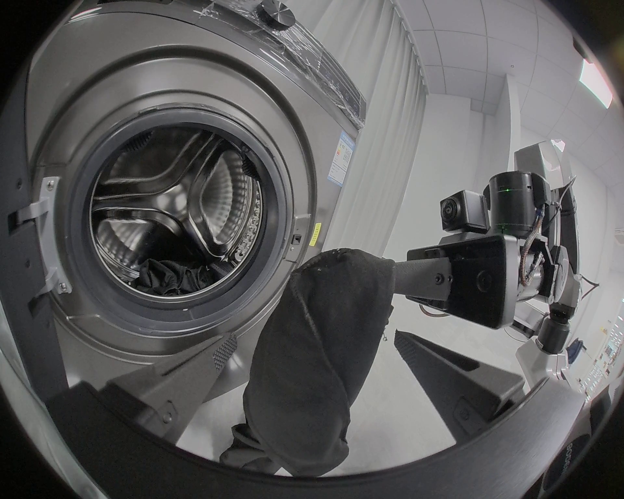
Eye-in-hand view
**Where along the depth axis is the point at (402, 178), counting from the camera?**
about 76.5 in

**Give the depth of the point at (353, 98) relative to the camera.**
about 10.8 in

**Is it more than 39 in from the camera to the point at (448, 186)? True or false?**
true

**What's the distance from my viewpoint to the point at (219, 246)?**
about 20.7 in

**what is distance between the point at (448, 186) and the point at (353, 98)**
about 96.7 in

